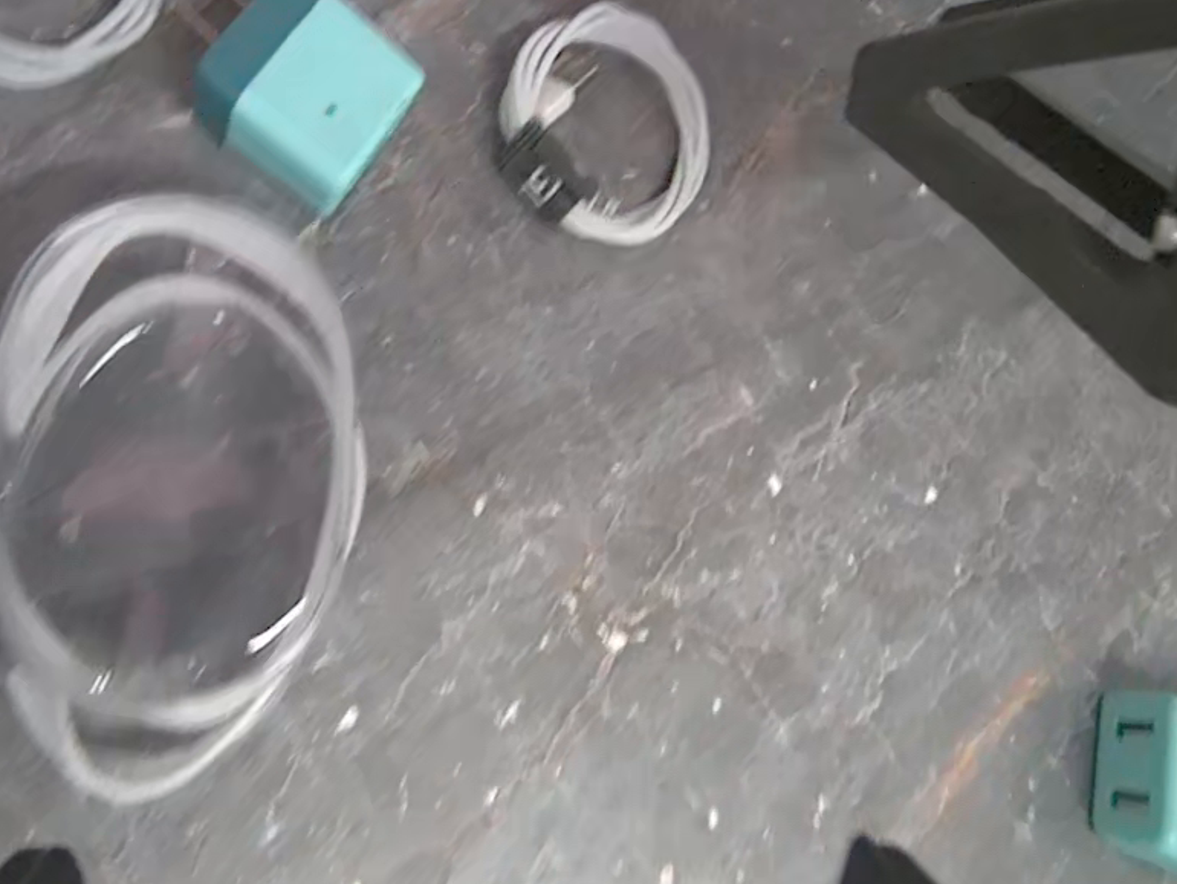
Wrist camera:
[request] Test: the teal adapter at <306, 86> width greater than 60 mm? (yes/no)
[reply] No
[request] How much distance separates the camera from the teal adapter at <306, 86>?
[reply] About 250 mm
